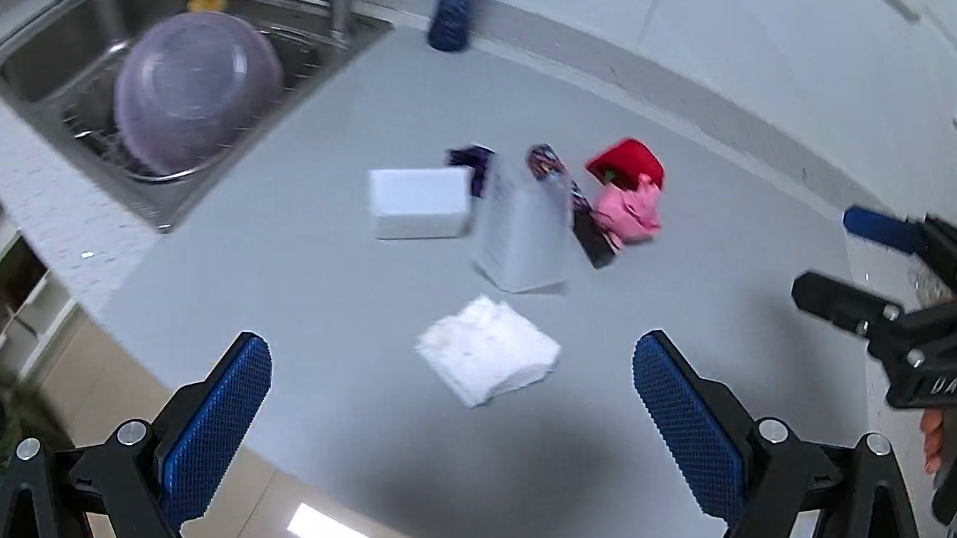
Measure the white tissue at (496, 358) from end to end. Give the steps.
True size ~ 6.5 cm
Opposite edges: (456, 315), (523, 386)
Size in pixels = sqrt((523 - 456)**2 + (386 - 315)**2) = 98 px
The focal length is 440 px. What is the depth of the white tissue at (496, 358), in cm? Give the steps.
Depth = focal length * true size / size in pixels = 440 * 6.5 / 98 = 29.2 cm
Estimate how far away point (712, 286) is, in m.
0.351
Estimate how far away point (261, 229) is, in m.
0.319
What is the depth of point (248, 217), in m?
0.324
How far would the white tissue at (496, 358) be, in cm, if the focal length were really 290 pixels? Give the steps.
Depth = focal length * true size / size in pixels = 290 * 6.5 / 98 = 19.2 cm
